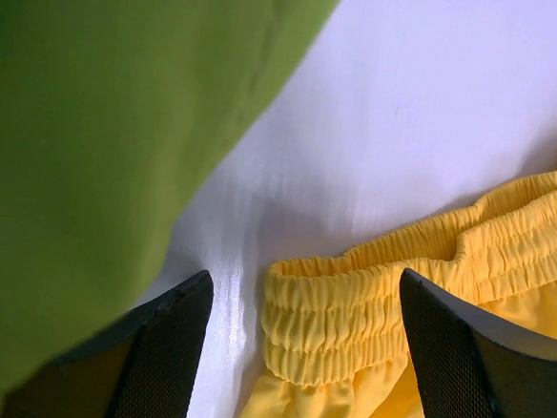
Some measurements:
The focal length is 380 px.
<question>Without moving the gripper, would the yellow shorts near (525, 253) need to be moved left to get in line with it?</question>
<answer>Yep.</answer>
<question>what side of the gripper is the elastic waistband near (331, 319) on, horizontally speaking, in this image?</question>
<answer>Right.</answer>
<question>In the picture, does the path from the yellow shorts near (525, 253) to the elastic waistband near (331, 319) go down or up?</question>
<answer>Down.</answer>
